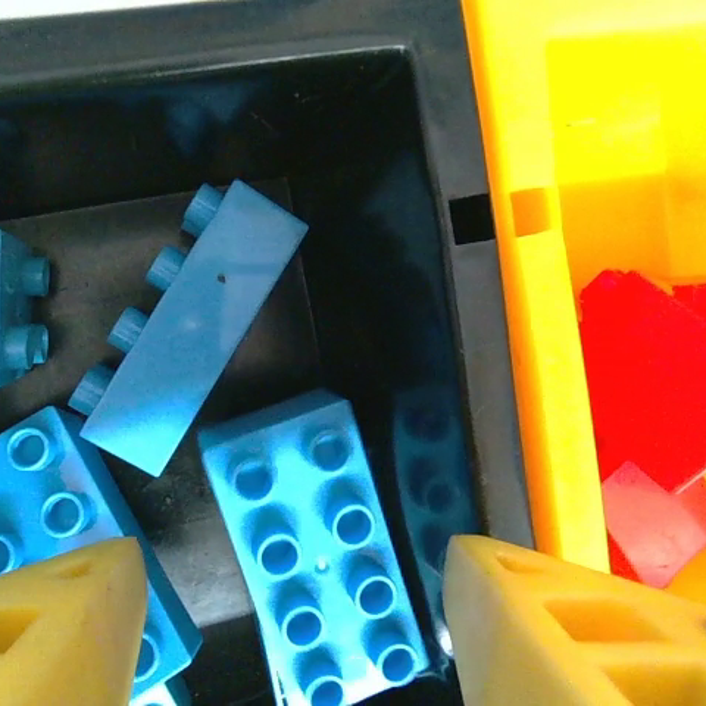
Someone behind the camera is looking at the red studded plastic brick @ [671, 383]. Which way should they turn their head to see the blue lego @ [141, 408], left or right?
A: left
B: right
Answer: A: left
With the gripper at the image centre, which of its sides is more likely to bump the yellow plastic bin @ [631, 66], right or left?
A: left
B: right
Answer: B: right
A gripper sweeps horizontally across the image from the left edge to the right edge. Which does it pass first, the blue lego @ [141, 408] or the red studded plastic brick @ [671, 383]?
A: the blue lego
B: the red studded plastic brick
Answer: A: the blue lego
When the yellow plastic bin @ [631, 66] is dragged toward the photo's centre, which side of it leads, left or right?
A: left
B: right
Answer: A: left
